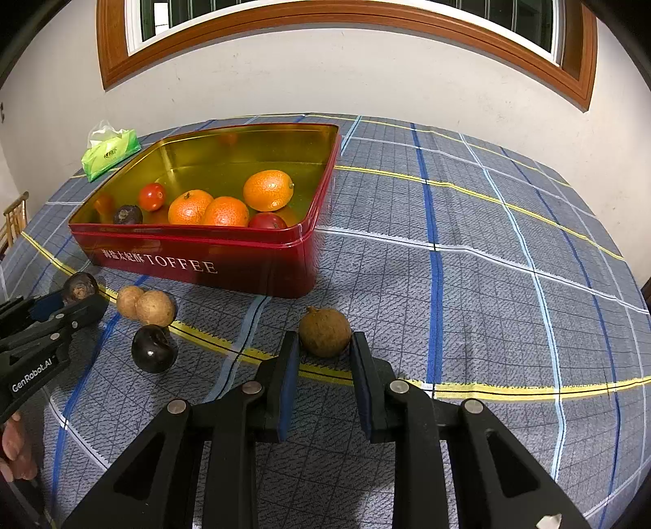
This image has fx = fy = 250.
Query: Is the gap between the camera and the spot at x=226, y=368 smaller than 6 centimetres? (yes/no)
Result: No
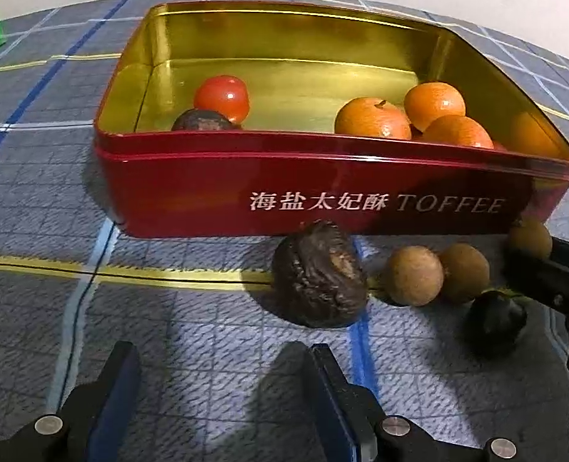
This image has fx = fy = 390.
Query: Is the gap between the camera and the spot at x=300, y=240 smaller than 23 centimetres? (yes/no)
Result: Yes
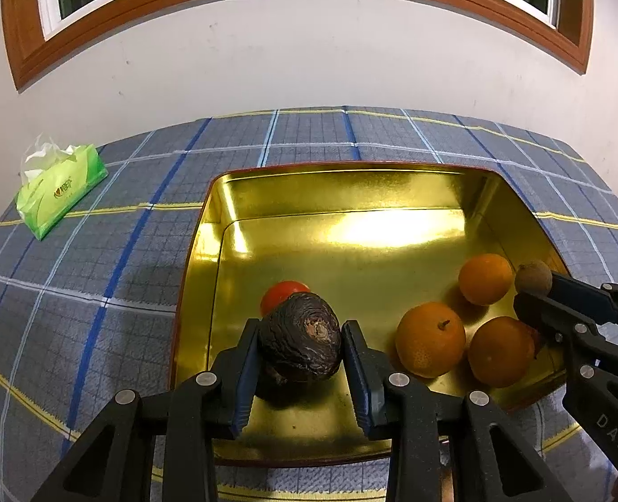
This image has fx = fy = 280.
Query: Is the gap between the camera and the spot at x=304, y=263 smaller than 10 centimetres? (yes/no)
Result: No
